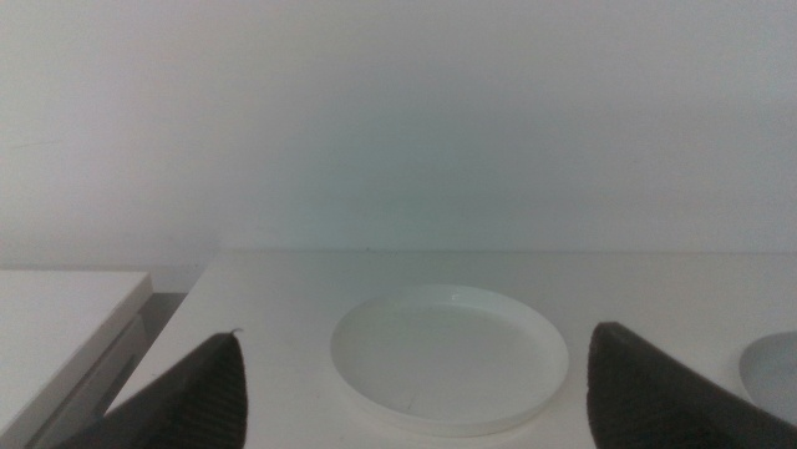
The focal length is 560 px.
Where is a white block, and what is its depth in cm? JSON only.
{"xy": [64, 326], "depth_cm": 50.6}
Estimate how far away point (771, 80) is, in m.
0.59
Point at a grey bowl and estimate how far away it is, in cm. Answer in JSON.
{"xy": [772, 373], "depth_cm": 44.2}
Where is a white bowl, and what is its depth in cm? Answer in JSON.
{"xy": [448, 357], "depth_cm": 46.2}
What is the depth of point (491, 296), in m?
0.52
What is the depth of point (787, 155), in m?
0.62
